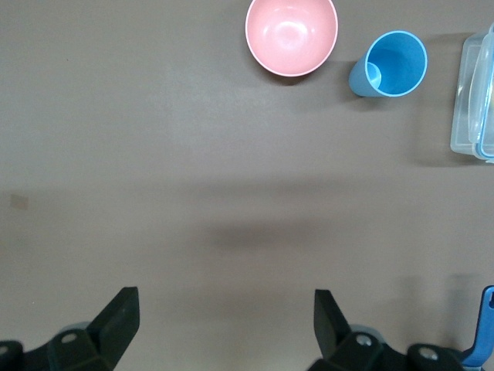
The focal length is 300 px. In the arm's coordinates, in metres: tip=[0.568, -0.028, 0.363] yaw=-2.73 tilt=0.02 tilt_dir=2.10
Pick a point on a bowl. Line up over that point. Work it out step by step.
Bowl: at (290, 34)
Where the gripper would land: (240, 192)
Error right in the image ≈ 0.085 m
Error up in the image ≈ 0.254 m
Image right, in the arm's axes = (cos(yaw), sin(yaw)) = (cos(-2.73), sin(-2.73)) = (-0.916, -0.400)
Image up, in the arm's axes = (-sin(yaw), cos(yaw)) = (0.400, -0.916)
Move = error right · image right + error up · image up = 0.085 · (-0.916, -0.400) + 0.254 · (0.400, -0.916) = (0.024, -0.267) m
Goal = tip + move = (0.568, -0.028) + (0.024, -0.267) = (0.592, -0.295) m
Length of the move = √(0.024² + (-0.267)²) = 0.268 m
Lined up before the move (within 0.02 m)? 0.268 ≥ 0.02, so no
